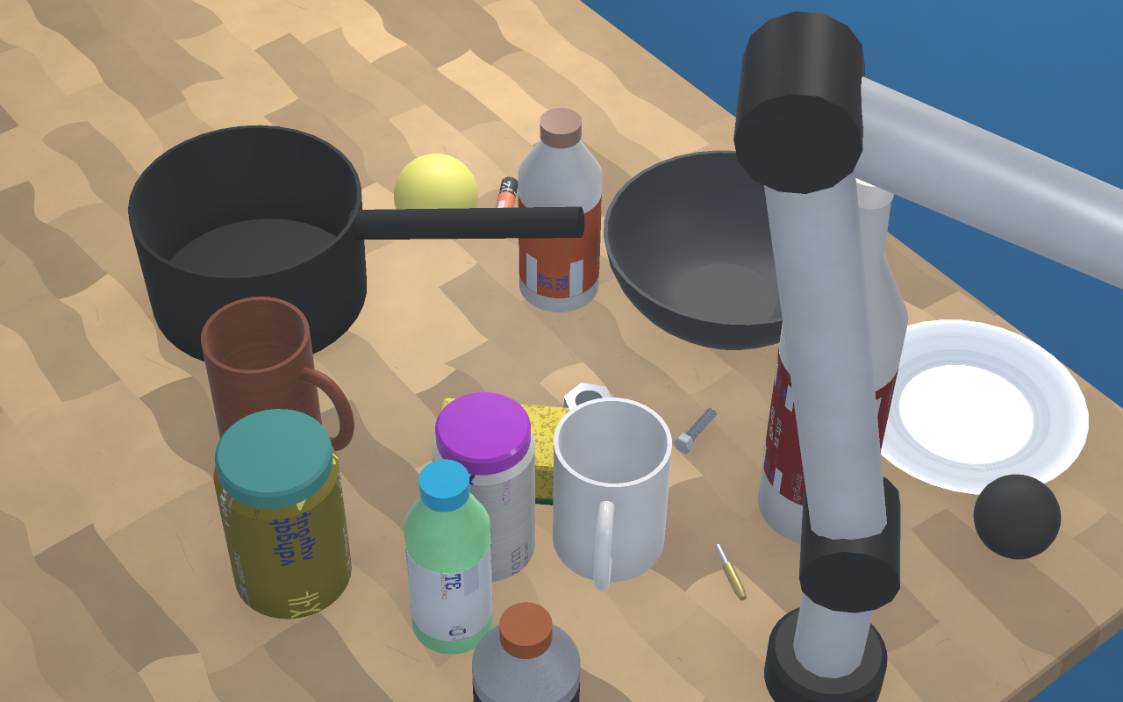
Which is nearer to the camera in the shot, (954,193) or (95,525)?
(954,193)

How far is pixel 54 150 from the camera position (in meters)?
1.48

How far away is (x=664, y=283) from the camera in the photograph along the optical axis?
136.7 cm

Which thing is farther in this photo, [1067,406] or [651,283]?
[651,283]

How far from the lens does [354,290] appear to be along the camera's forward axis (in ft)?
4.34

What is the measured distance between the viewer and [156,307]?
1312mm

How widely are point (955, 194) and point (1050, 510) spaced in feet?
1.37

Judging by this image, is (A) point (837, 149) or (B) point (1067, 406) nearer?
(A) point (837, 149)

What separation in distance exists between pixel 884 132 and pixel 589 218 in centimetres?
51.8

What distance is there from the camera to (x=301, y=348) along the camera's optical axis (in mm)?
1170

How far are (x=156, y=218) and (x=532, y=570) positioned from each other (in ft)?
1.36

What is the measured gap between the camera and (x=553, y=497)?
1.21m

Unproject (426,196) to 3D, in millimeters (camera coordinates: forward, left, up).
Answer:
(1362, 104, 119)

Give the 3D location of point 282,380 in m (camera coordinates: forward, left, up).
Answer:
(1.168, 0.185, -0.019)

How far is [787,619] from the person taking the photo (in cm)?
111.5

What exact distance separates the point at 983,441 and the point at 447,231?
0.41 m

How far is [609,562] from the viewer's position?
1108 mm

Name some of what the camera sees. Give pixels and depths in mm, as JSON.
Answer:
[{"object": "jar", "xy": [495, 470], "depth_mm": 1092}, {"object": "ball", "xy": [1017, 516], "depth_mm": 1155}]
